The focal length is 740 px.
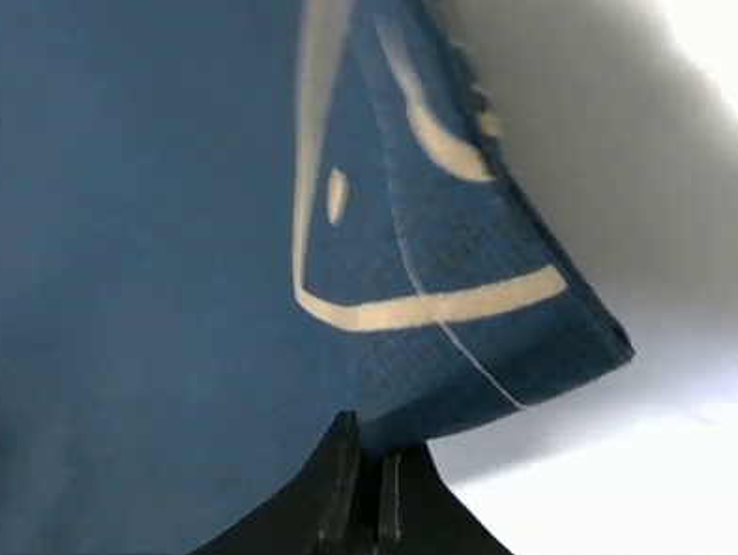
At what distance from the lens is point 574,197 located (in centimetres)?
14.1

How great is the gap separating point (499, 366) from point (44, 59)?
186mm

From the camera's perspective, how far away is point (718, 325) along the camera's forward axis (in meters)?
0.13

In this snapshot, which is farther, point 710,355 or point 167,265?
point 167,265

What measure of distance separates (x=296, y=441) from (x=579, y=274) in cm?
10.8

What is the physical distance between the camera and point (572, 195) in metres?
0.14

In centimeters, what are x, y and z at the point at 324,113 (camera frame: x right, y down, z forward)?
(-1.0, -3.7, 17.0)

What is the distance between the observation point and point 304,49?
0.555ft

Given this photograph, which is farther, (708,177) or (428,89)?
(428,89)

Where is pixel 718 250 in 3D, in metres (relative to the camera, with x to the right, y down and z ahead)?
(0.061, -0.005, 0.126)

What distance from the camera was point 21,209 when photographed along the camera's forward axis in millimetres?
290

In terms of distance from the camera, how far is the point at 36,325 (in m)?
0.31

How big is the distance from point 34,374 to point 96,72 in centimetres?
15.7

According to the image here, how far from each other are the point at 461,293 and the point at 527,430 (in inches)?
1.92

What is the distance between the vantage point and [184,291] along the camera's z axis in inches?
9.35

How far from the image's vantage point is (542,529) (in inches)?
7.06

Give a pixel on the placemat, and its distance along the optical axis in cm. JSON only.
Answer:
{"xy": [130, 231], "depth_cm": 24.6}

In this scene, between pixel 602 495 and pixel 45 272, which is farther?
pixel 45 272
